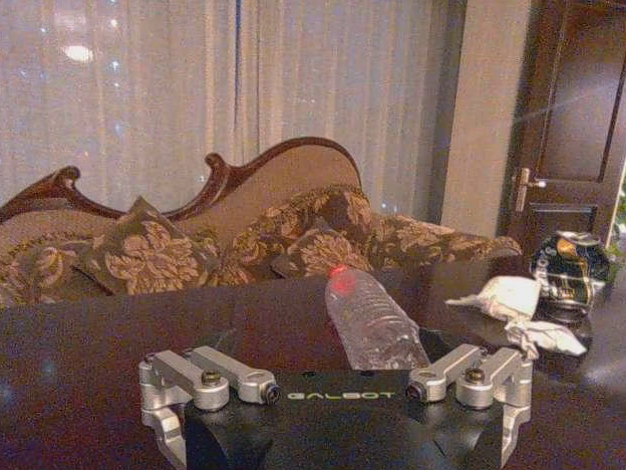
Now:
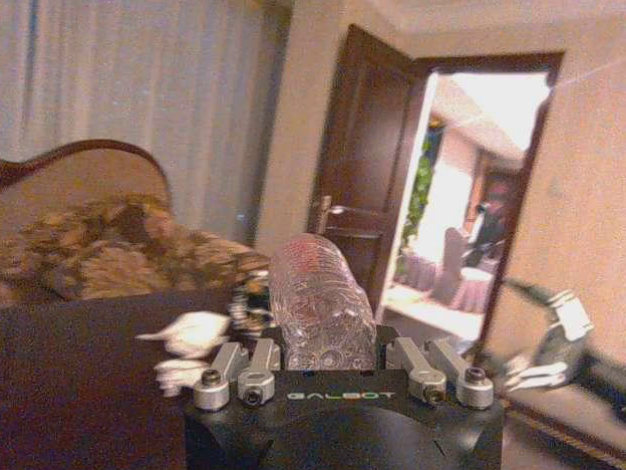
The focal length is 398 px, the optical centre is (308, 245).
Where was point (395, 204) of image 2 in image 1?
[614, 171]
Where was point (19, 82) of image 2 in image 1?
[230, 100]
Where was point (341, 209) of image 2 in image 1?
[544, 182]
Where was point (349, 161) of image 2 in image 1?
[552, 125]
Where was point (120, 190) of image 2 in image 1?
[321, 182]
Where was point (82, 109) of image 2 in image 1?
[276, 115]
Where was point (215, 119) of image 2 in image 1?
[390, 105]
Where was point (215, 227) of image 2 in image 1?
[394, 215]
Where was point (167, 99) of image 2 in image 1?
[345, 94]
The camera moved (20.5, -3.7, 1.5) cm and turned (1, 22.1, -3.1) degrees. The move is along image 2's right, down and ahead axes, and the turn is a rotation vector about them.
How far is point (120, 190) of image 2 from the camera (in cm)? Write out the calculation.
Match in image 1: (321, 182)
Lens distortion: small
Corrected for the turn = (321, 182) rotated by (-1, -22.1, 3.1) degrees = (165, 182)
Parallax in x = 165 - 120 = 45 px
Pixels from centre = 165 - 308 = -143 px
Depth = (focal length * move right - pixels from centre * move ahead) / parallax = (398 * 20.5 - (-143) * 1.5) / 45 = (8159 - (-214.5)) / 45 = 8373.5 / 45 = 186.1 cm
